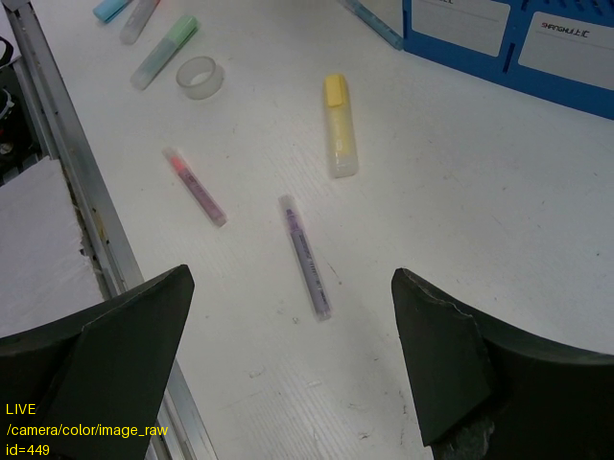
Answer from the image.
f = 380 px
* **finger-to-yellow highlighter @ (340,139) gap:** 9.2 inches
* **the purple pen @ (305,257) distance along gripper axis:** 4.3 inches
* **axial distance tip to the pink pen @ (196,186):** 7.8 inches
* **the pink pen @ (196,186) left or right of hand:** Left
